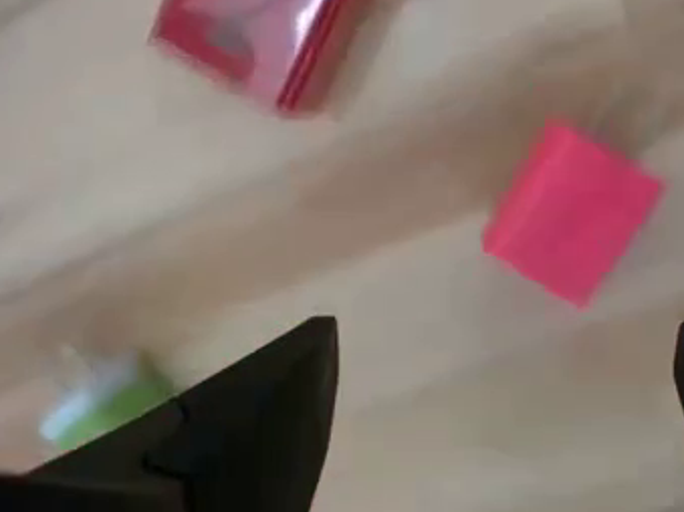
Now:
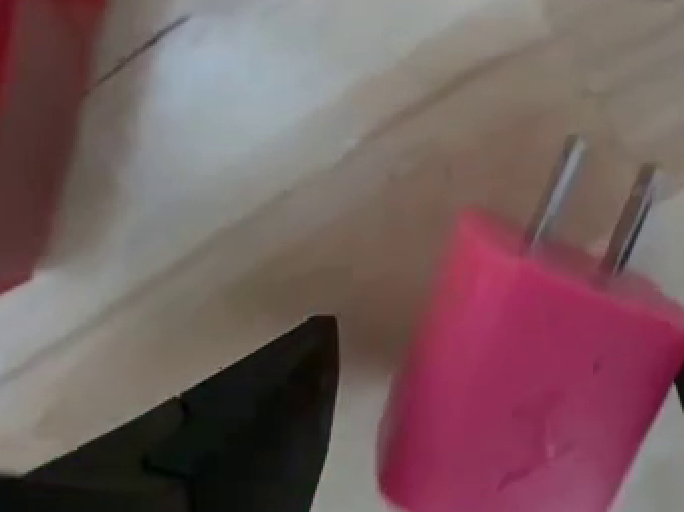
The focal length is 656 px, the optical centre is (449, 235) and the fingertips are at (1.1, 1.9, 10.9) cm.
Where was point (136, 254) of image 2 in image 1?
[366, 116]
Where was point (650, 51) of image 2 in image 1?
out of view
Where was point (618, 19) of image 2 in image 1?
[668, 18]
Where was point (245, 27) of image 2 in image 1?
out of view
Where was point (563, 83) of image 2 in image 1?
[625, 53]
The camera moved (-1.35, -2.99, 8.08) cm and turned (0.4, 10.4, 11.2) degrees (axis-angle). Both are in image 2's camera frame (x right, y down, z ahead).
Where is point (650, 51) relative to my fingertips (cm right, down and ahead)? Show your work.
Same point in image 1: out of view, so can't triangulate
Depth: about 10.7 cm
Right of the camera = (x - centre x) * depth / focal length = (650 - 449) * 10.7 / 656 = 3.3 cm
Down from the camera = (y - centre y) * depth / focal length = (51 - 235) * 10.7 / 656 = -3.0 cm
Offset = (right, down, depth) - fingertips = (3.3, -3.0, 10.7) - (1.1, 1.9, 10.9) = (2.2, -4.9, -0.2) cm
Between the fingers? no
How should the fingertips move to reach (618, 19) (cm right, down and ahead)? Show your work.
Same point in image 1: (668, 18)
Lens distortion: small
Corrected for the turn = (668, 18) rotated by (-0.4, -10.4, -11.2) degrees = (499, 5)
Disparity in x = 499 - 618 = -119 px
Pixels from centre = 499 - 449 = 50 px
Depth = (focal length * move right - pixels from centre * move ahead) / disparity = (656 * (-1.35) - 50 * 8.08) / (-119) = (-885.6 - 404) / (-119) = -1289.6 / (-119) = 10.8 cm
Right of the camera = (x - centre x) * depth / focal length = (618 - 449) * 10.8 / 656 = 2.8 cm
Down from the camera = (y - centre y) * depth / focal length = (19 - 235) * 10.8 / 656 = -3.6 cm
Offset = (right, down, depth) - fingertips = (2.8, -3.6, 10.8) - (1.1, 1.9, 10.9) = (1.7, -5.5, -0.1) cm
Between the fingers? no
